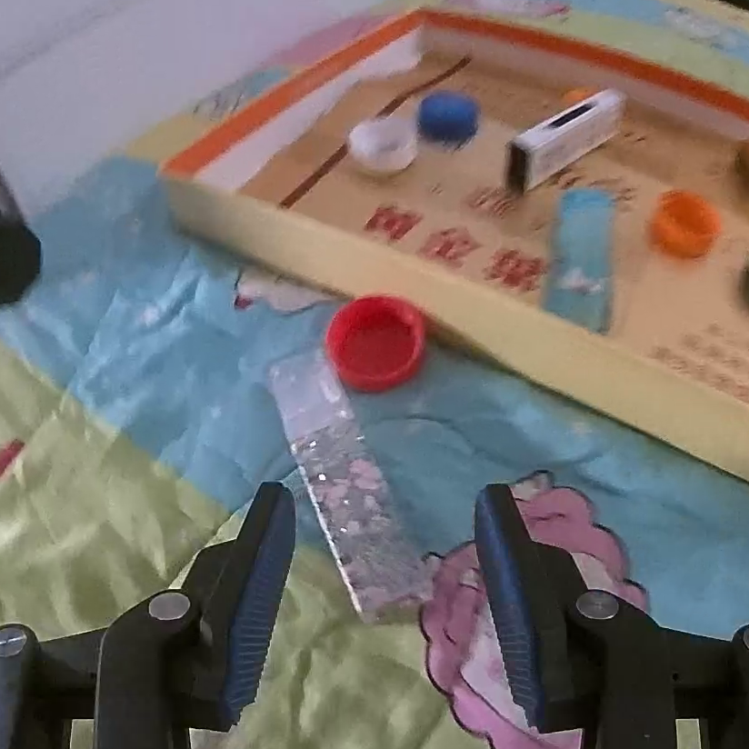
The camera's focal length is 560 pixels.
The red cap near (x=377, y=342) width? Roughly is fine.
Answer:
About 3 cm
